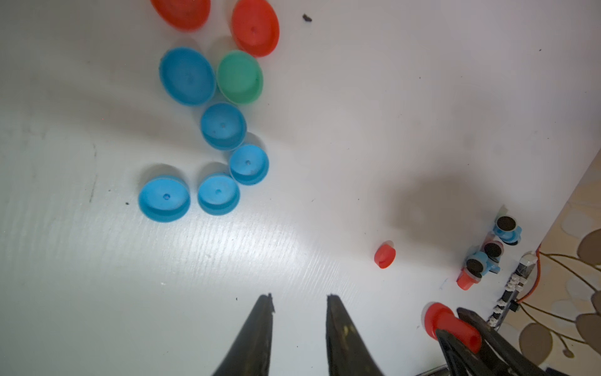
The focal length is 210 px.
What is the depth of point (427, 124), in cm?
20.8
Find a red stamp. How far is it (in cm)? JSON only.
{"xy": [452, 328], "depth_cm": 16.7}
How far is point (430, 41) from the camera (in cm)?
17.7
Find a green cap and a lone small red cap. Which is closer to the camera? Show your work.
Green cap: pixel (239, 76), depth ≈ 12.1 cm
Lone small red cap: pixel (384, 257), depth ≈ 24.2 cm
Depths: 12.1 < 24.2
Answer: green cap
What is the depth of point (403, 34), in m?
0.163
